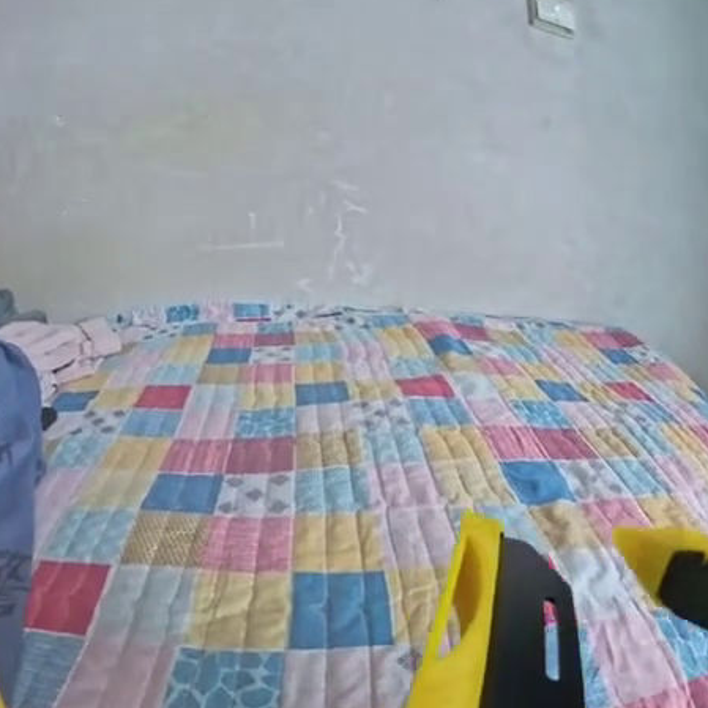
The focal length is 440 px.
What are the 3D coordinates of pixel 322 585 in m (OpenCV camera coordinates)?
(-0.017, 0.166, 0.294)

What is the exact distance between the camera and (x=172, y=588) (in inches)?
10.70

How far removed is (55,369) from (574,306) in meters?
1.037

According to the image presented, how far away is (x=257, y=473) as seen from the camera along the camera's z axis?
42.0 cm

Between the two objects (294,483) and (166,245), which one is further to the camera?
(166,245)

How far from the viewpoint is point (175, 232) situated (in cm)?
82.7

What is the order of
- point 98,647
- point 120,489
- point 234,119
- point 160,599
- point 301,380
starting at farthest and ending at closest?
point 234,119, point 301,380, point 120,489, point 160,599, point 98,647

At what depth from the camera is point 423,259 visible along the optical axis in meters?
0.913

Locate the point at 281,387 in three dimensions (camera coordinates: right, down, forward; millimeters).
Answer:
(-99, 44, 609)

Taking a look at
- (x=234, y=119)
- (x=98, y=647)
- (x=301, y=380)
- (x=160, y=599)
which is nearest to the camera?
(x=98, y=647)

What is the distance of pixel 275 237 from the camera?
0.862 m

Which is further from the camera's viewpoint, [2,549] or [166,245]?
[166,245]

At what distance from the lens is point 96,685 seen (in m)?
0.186

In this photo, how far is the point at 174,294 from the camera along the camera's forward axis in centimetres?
87.2

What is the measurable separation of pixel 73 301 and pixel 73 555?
0.714m

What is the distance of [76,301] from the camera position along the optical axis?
83.2 centimetres

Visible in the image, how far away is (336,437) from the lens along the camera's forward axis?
1.614 feet

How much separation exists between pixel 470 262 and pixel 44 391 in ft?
2.666

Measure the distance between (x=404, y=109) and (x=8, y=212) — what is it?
795 millimetres

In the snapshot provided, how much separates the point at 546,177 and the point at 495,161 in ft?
0.374

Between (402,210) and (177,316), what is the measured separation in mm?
490

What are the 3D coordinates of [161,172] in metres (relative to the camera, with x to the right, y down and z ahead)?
(-0.334, -0.362, 0.778)

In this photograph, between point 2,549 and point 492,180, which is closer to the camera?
point 2,549
